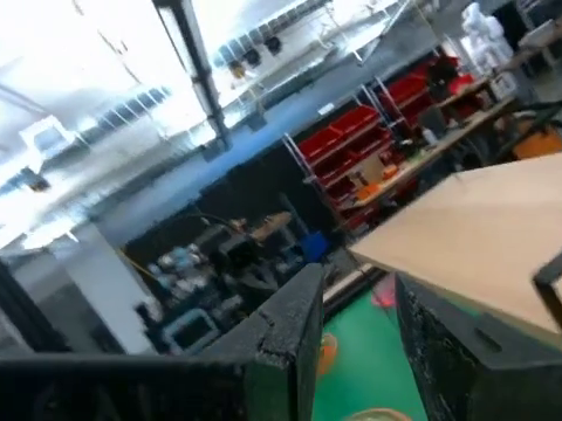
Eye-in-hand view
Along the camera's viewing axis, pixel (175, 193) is 447.2 centimeters out.
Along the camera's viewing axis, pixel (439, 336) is 7.0 centimeters out.
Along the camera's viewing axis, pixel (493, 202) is 31.8 centimeters out.
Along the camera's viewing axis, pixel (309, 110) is 459.8 centimeters out.
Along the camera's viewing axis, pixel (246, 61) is 457.3 centimeters out.
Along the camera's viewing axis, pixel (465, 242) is 27.8 centimeters out.
